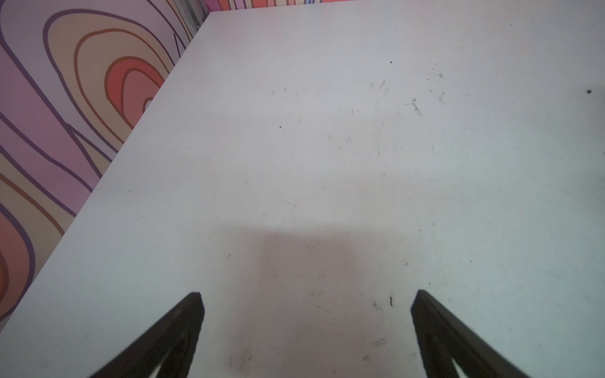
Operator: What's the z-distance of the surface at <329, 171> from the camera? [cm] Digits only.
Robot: 18.2
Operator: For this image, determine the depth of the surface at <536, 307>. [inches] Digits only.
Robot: 4.8
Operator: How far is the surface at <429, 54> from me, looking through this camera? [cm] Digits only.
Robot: 23.5
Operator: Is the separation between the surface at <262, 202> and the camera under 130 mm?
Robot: No.
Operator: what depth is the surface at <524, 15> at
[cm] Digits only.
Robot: 24.5
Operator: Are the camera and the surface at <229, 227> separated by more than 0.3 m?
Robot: No.
